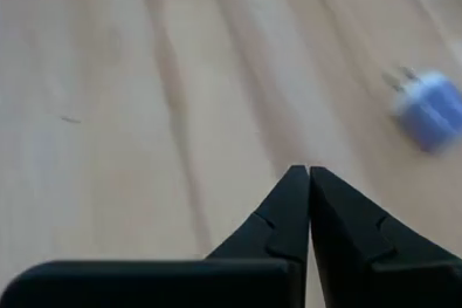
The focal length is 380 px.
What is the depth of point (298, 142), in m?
0.21
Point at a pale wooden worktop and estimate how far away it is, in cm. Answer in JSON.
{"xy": [71, 74], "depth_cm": 22.6}
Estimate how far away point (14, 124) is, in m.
0.21
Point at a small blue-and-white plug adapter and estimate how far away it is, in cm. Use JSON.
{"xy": [433, 112], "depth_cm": 19.3}
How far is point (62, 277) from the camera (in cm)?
3.6
